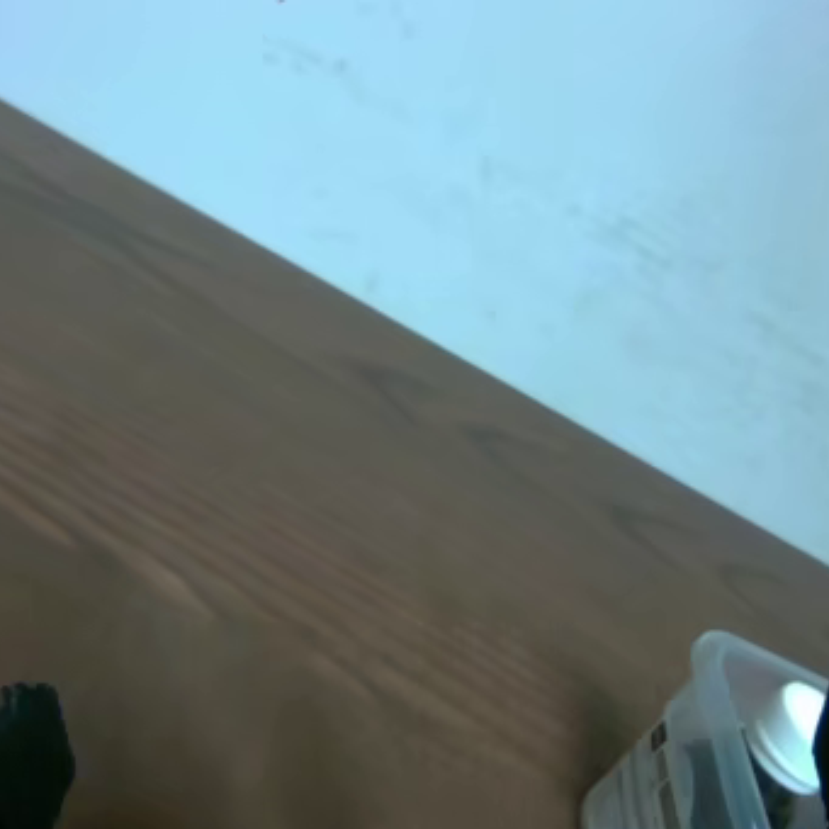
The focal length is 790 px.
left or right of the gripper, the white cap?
right

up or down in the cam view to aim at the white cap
Direction: down.

